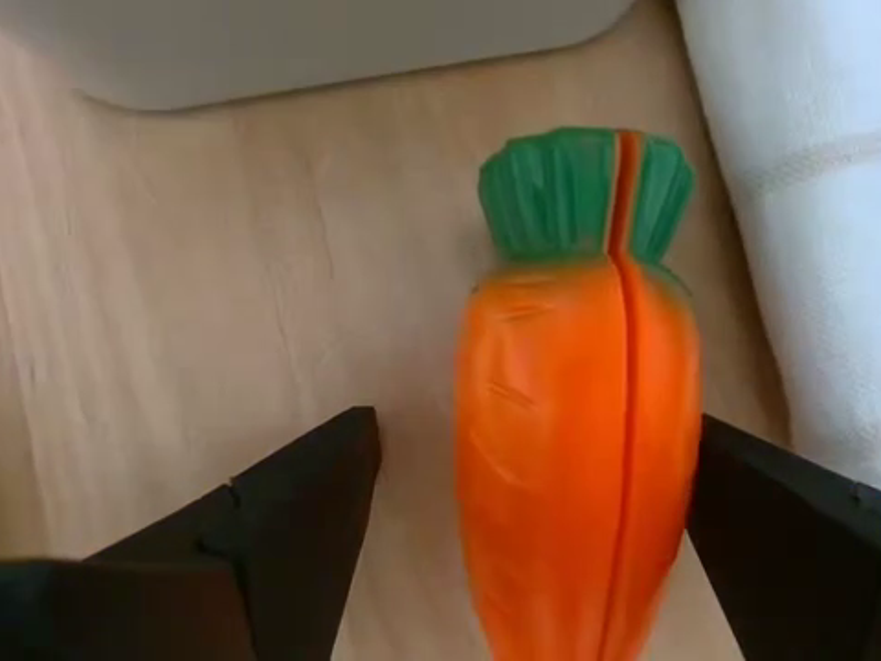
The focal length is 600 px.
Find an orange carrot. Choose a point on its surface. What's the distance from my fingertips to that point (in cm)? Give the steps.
Where the fingertips would meet: at (524, 441), depth ≈ 11.0 cm
Orange carrot: at (575, 441), depth ≈ 7.1 cm
Forward = object depth - fingertip depth = 7.1 - 11.0 = -3.9 cm
Right of the fingertips ≈ 0.3 cm
Down from the fingertips ≈ -0.7 cm
Distance = √(forward² + right² + down²) = √((-3.9)² + 0.3² + (-0.7)²) = 4.0 cm
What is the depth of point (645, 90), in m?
0.12
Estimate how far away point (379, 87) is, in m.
0.11
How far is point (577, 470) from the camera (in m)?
0.07
